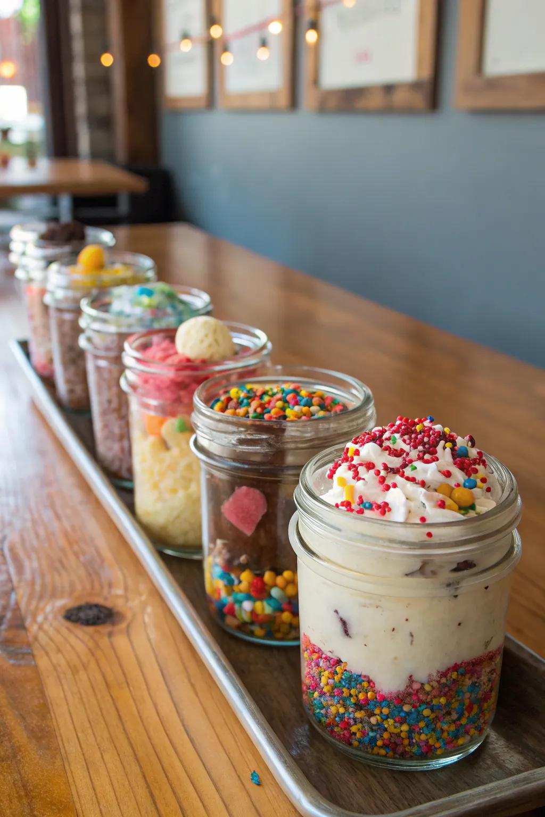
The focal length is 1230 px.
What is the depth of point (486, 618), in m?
0.433
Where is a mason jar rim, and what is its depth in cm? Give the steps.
Pixel: (398, 581)
Opposite edges: (297, 558), (510, 571)
Span in the image = sqrt((510 - 297)**2 + (571 - 558)**2) = 213 px
Physical span ~ 7.3 cm
Depth = focal length * physical span / span in the image = 1230 * 7.3 / 213 = 42.2 cm
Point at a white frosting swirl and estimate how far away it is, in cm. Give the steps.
Pixel: (414, 476)
Opposite edges: (329, 472), (496, 478)
Span in the image = sqrt((496 - 329)**2 + (478 - 472)**2) = 167 px
Physical span ~ 5.9 cm
Depth = focal length * physical span / span in the image = 1230 * 5.9 / 167 = 43.5 cm
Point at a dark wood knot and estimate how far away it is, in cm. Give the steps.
Pixel: (89, 614)
Opposite edges: (63, 615), (114, 614)
Span in the image = sqrt((114 - 63)**2 + (615 - 614)**2) = 51 px
Physical span ~ 2.2 cm
Depth = focal length * physical span / span in the image = 1230 * 2.2 / 51 = 53.1 cm
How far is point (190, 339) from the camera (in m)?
0.592
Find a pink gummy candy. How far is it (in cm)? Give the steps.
Pixel: (245, 508)
Opposite edges: (239, 530), (252, 488)
Span in the image = sqrt((252 - 239)**2 + (530 - 488)**2) = 44 px
Physical span ~ 1.8 cm
Depth = focal length * physical span / span in the image = 1230 * 1.8 / 44 = 50.3 cm
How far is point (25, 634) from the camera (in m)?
0.520
